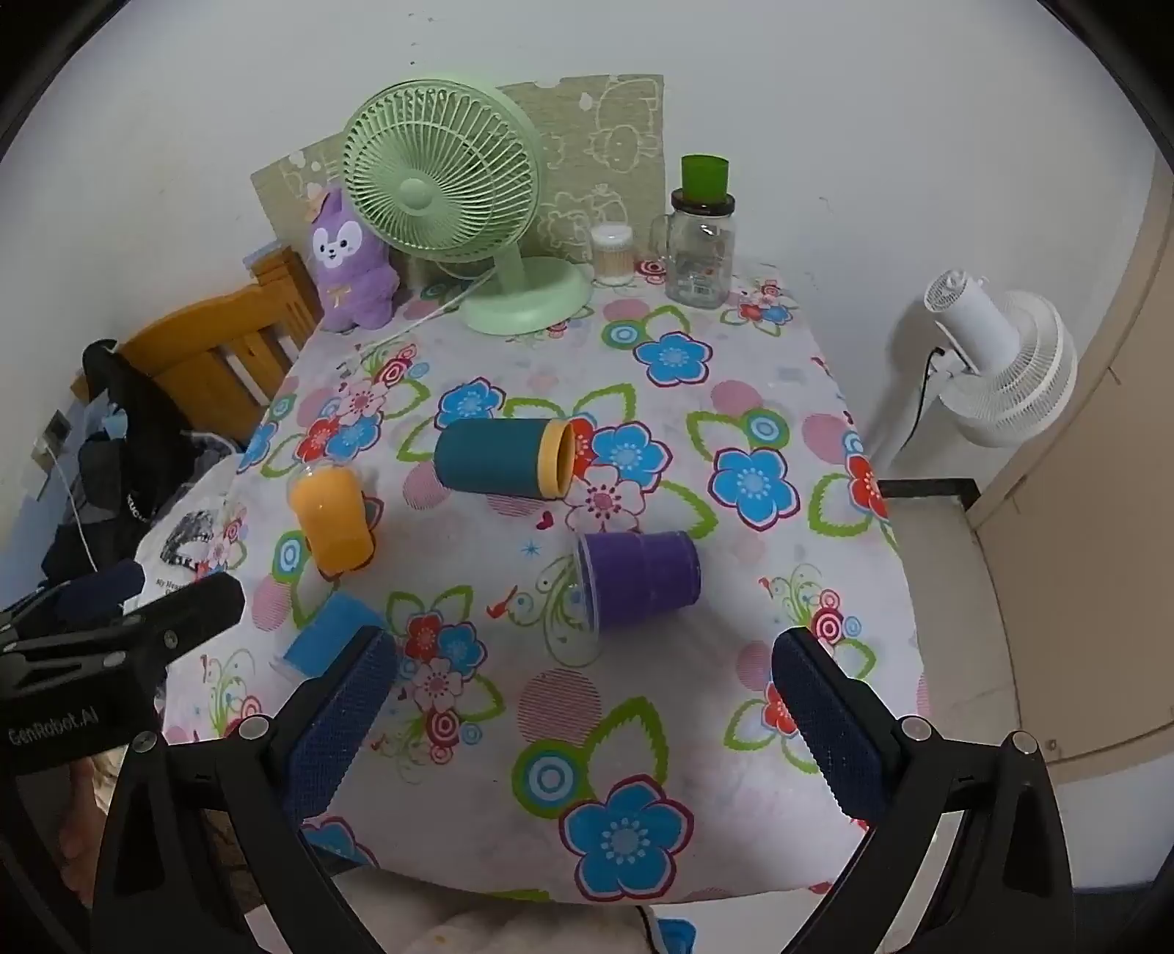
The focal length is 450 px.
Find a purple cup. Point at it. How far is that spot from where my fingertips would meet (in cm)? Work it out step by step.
Where the fingertips would meet: at (587, 626), depth ~ 12.9 cm
Purple cup: at (633, 577), depth ~ 27.2 cm
Forward = object depth - fingertip depth = 27.2 - 12.9 = 14.3 cm
Right of the fingertips ~ 3.0 cm
Down from the fingertips ~ 1.0 cm
Distance = sqrt(forward**2 + right**2 + down**2) = sqrt(14.3**2 + 3.0**2 + 1.0**2) = 14.6 cm
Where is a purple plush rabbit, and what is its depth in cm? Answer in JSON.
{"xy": [356, 279], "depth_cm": 50.9}
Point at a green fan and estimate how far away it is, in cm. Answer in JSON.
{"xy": [442, 160], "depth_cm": 29.1}
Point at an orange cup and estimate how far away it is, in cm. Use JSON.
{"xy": [323, 492], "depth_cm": 33.7}
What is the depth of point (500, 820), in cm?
24.8
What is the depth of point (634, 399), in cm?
43.6
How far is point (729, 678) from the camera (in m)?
0.288
